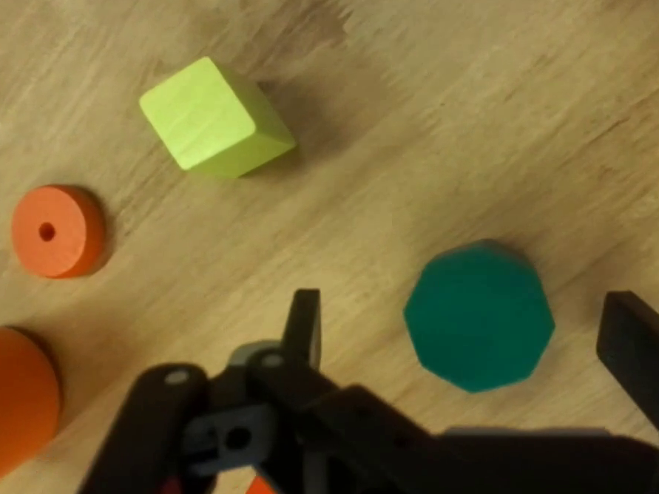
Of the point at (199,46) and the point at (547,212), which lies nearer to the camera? The point at (547,212).
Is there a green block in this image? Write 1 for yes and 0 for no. 1
